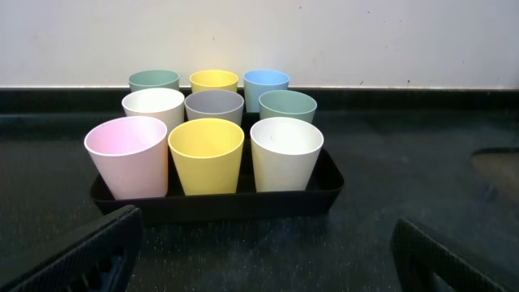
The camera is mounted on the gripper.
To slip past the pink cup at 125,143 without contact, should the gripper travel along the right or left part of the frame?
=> right
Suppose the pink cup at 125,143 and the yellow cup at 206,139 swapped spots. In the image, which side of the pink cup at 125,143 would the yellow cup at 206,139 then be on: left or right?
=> left
